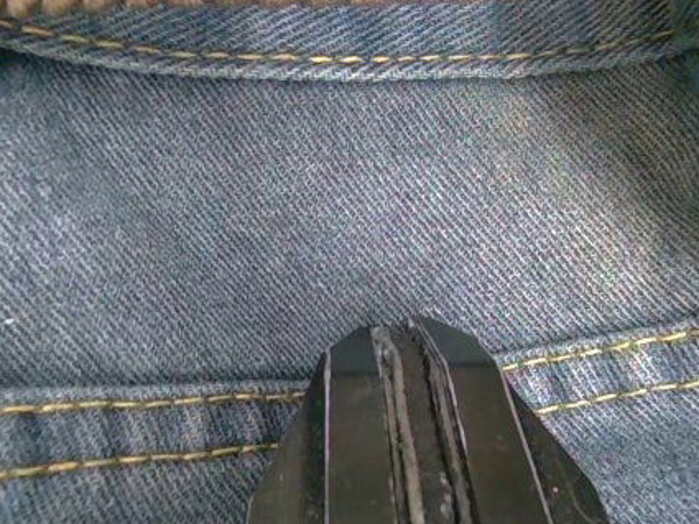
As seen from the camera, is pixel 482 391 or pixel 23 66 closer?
pixel 482 391

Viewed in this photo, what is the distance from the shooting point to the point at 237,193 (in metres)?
0.102

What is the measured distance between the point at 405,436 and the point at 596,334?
0.045m

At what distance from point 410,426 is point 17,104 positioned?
7.5 centimetres

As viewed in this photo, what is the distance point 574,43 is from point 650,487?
70mm

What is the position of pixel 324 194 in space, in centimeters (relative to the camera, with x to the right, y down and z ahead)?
(-0.4, -1.1, 10.3)

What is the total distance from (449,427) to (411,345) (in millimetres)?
15

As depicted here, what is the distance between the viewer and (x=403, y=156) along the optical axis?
10.5 centimetres

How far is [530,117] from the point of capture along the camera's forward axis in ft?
0.352

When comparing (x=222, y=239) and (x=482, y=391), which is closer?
(x=482, y=391)

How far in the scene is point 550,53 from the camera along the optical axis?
10.6 cm

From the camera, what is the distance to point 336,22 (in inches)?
4.02

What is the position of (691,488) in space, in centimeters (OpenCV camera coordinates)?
(5.0, 3.3, 9.1)

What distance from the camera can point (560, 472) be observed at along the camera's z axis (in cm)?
6.4

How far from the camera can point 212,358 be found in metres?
0.095

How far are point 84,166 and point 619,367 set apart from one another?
8.7cm

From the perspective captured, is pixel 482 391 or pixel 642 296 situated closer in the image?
pixel 482 391

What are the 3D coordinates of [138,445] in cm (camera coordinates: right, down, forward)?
(-2.9, 2.5, 8.7)

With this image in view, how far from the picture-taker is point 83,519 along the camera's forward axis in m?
0.082

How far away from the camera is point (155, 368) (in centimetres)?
9.2
